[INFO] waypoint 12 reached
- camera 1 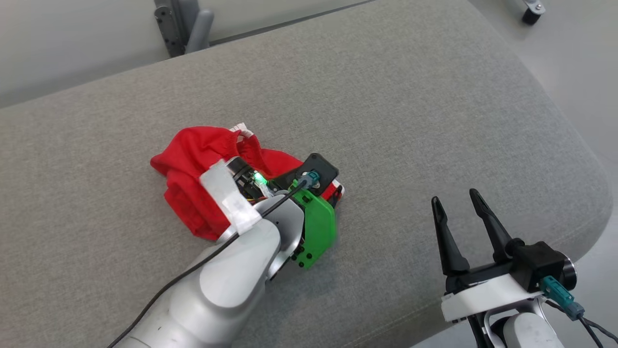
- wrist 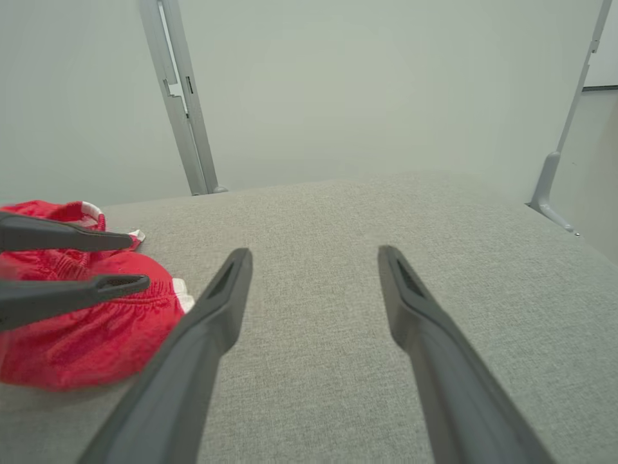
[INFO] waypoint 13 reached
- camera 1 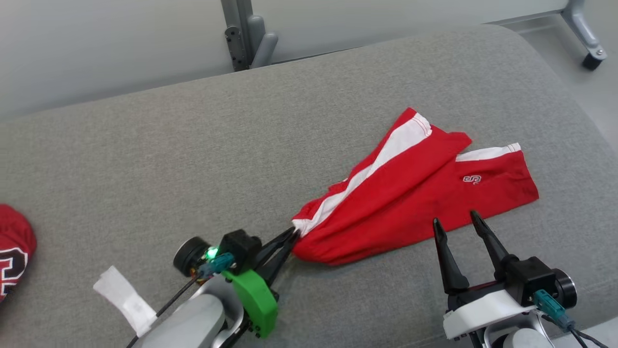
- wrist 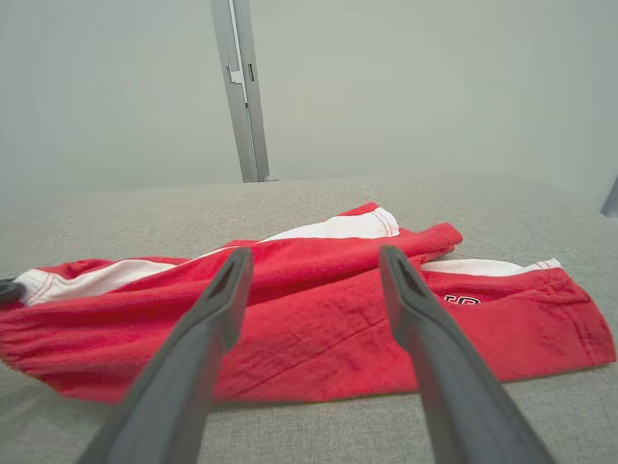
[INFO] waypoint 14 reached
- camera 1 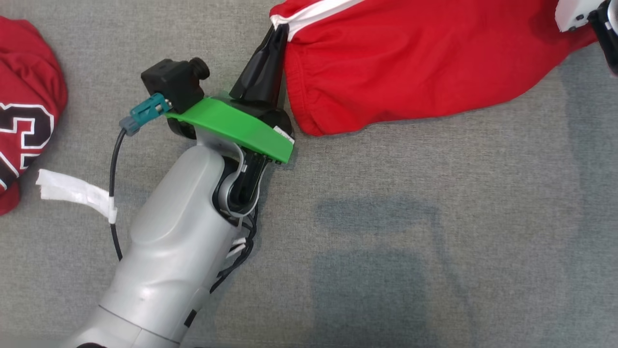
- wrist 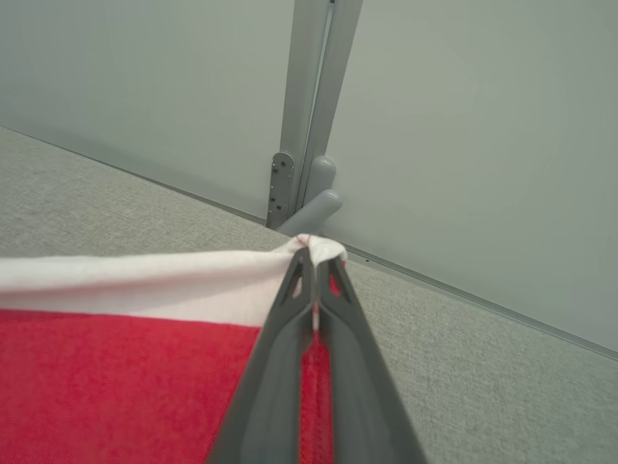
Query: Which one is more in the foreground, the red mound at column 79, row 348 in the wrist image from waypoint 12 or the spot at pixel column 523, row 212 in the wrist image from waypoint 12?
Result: red mound at column 79, row 348 in the wrist image from waypoint 12
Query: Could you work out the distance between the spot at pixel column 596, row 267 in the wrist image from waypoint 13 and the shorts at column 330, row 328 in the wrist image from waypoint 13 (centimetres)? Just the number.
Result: 26.5
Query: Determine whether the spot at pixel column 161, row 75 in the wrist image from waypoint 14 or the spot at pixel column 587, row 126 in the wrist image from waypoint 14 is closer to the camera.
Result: spot at pixel column 587, row 126 in the wrist image from waypoint 14
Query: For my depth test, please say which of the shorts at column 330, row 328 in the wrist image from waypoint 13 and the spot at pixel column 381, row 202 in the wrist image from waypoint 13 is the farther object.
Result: spot at pixel column 381, row 202 in the wrist image from waypoint 13
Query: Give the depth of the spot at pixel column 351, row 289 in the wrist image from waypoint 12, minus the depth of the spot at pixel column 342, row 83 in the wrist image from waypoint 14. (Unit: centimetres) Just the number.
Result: -11.9
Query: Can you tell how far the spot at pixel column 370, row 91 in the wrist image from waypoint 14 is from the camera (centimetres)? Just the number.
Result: 39.6
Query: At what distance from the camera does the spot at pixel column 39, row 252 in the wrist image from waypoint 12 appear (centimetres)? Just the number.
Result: 21.4
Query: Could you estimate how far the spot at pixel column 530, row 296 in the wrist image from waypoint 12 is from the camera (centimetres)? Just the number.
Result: 26.9
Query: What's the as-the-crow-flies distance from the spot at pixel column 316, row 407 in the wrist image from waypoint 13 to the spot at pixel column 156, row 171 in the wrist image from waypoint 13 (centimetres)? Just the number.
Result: 76.4
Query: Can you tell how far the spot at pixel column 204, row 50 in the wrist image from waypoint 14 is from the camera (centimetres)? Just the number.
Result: 40.8
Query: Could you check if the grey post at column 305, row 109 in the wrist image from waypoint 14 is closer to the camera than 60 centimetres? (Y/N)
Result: Y
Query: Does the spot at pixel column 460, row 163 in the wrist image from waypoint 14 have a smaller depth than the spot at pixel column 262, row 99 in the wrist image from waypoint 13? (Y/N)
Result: Y
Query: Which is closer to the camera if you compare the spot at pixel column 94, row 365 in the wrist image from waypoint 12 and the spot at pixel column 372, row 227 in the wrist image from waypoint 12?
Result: spot at pixel column 94, row 365 in the wrist image from waypoint 12
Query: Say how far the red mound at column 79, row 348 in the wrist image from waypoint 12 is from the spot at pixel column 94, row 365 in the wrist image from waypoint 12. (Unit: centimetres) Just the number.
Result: 1.5
